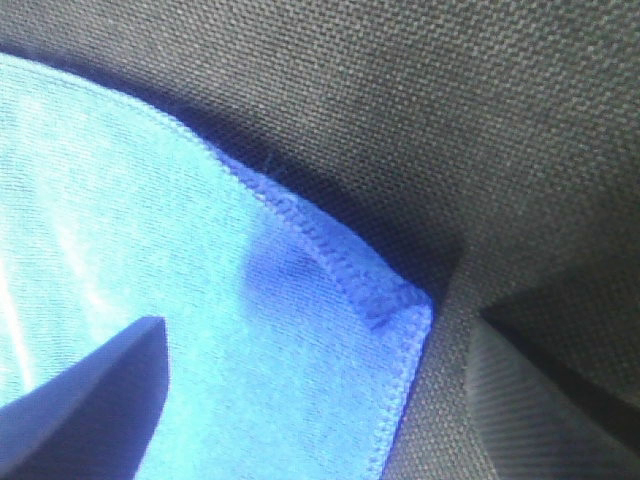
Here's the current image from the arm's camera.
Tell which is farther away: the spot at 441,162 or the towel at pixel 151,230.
The towel at pixel 151,230.
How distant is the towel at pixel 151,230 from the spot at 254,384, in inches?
~2.0 in.
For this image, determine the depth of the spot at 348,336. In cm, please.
~12.5 cm.
